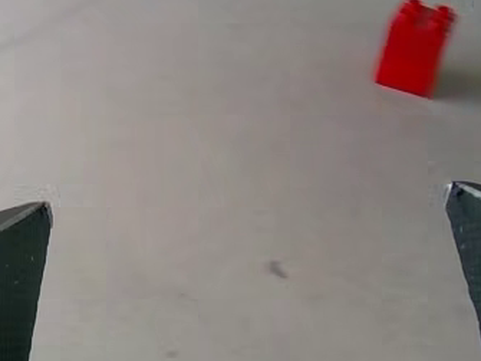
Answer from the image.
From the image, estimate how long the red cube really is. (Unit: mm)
Roughly 48 millimeters.
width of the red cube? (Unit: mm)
Looks like 31 millimeters.
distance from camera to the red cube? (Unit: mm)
300 millimeters from the camera.
